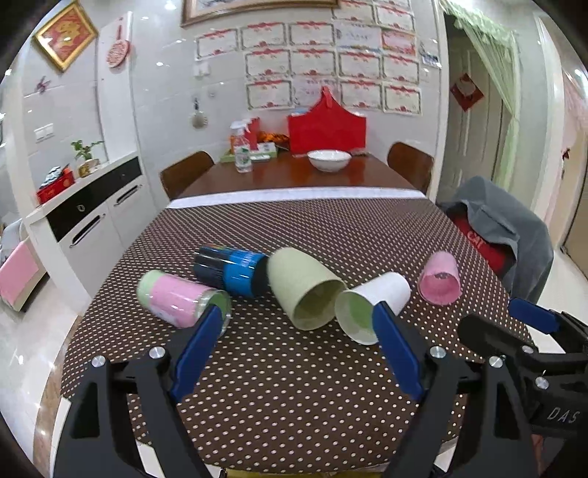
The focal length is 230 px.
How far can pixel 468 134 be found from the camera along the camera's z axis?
157.2cm

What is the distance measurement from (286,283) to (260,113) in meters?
1.25

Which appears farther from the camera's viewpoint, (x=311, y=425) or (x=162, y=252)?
(x=162, y=252)

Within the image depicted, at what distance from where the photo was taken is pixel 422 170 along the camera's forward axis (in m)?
0.86

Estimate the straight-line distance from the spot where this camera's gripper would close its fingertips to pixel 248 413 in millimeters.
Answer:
165

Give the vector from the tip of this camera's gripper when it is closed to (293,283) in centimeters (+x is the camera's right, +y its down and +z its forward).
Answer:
(-0.2, 0.8, 12.9)

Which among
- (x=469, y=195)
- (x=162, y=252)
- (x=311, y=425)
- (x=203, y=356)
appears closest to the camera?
(x=203, y=356)

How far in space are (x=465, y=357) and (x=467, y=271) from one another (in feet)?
0.63

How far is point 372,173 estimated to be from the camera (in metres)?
0.80

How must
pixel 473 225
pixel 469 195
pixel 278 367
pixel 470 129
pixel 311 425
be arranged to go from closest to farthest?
pixel 311 425
pixel 278 367
pixel 473 225
pixel 469 195
pixel 470 129

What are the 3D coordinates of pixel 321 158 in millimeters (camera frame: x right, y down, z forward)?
(107, -357, 872)

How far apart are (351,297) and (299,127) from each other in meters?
1.04

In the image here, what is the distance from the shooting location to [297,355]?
0.834ft

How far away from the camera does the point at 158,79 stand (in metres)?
0.97

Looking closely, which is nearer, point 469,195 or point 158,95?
point 469,195

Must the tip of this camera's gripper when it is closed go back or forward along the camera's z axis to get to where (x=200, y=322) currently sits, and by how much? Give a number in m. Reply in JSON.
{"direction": "back", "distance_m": 0.036}

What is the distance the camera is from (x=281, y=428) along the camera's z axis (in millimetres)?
176

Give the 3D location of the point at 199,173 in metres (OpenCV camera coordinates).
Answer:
(-0.472, -0.354, 1.002)

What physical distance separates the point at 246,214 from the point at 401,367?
52.2 cm

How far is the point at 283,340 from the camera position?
0.27 meters

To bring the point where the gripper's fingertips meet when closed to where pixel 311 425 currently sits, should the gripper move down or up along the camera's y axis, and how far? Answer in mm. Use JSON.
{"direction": "down", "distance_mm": 149}

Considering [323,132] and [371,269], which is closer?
[371,269]

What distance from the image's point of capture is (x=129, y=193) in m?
1.18

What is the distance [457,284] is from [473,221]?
1.685 ft

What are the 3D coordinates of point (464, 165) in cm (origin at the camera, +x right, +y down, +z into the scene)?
(176.4, -84.1, 176.4)

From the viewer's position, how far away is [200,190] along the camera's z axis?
74.1 centimetres

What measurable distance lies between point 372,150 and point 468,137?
136.0 cm
